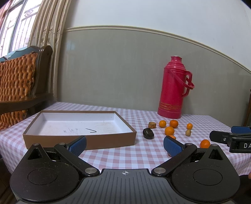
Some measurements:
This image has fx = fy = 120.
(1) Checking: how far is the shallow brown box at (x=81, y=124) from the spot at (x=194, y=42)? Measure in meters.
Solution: The distance is about 0.914 m.
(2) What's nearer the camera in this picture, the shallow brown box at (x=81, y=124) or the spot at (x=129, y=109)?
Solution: The shallow brown box at (x=81, y=124), it seems.
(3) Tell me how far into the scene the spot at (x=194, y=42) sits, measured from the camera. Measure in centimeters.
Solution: It's 66.0 cm away.
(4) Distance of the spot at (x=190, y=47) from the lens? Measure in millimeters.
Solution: Depth: 674 mm.
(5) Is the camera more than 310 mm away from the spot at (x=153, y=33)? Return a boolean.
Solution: true
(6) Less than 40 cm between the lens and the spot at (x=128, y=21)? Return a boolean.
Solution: false
